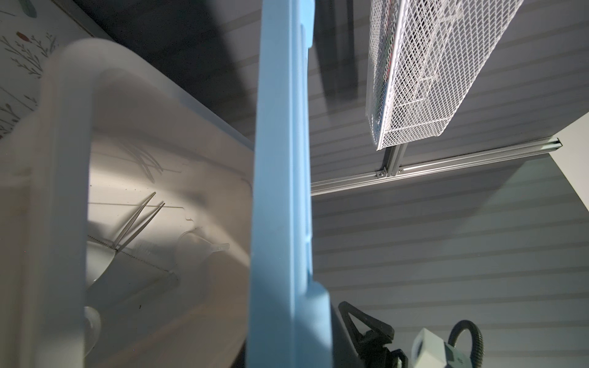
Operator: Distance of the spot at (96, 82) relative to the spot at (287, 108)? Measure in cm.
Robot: about 11.3 centimeters
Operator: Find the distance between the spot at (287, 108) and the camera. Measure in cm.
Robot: about 6.8 centimeters
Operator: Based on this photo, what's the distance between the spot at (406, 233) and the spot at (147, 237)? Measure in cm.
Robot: about 70.7 centimeters
